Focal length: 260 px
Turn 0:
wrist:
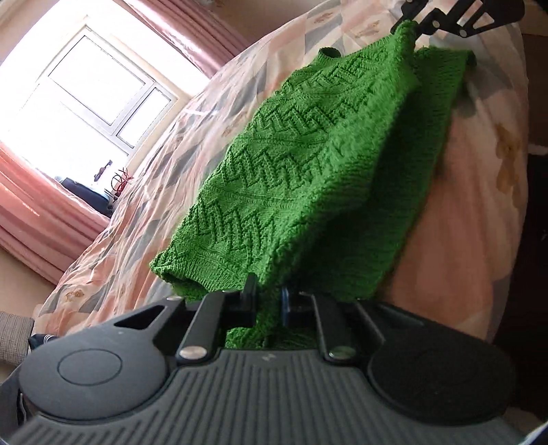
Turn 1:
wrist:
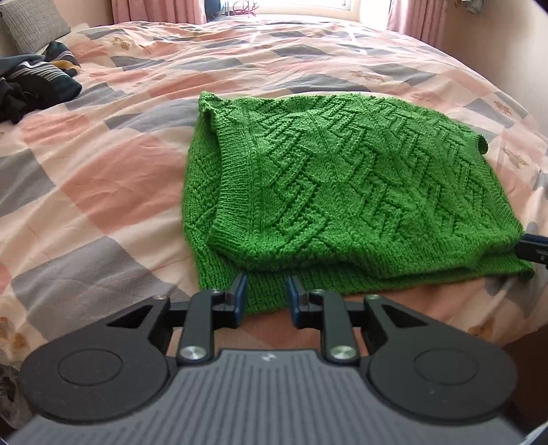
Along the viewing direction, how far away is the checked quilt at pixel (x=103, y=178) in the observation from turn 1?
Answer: 22.9 cm
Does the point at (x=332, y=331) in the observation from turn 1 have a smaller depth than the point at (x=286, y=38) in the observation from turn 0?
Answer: Yes
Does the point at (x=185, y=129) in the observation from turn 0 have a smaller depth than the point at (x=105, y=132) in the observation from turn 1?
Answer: No
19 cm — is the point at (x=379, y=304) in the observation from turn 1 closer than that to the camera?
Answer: Yes
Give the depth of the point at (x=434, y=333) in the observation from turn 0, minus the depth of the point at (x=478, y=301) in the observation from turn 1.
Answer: -9.5 cm
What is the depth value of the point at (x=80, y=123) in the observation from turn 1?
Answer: 32.0 cm
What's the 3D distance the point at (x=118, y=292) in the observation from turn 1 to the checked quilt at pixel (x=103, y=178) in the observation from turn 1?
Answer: 13.5 cm
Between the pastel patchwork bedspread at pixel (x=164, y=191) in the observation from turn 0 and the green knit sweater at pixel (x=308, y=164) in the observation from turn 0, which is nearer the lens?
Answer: The green knit sweater
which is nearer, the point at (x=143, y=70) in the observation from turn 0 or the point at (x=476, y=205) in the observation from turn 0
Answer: The point at (x=476, y=205) in the observation from turn 0
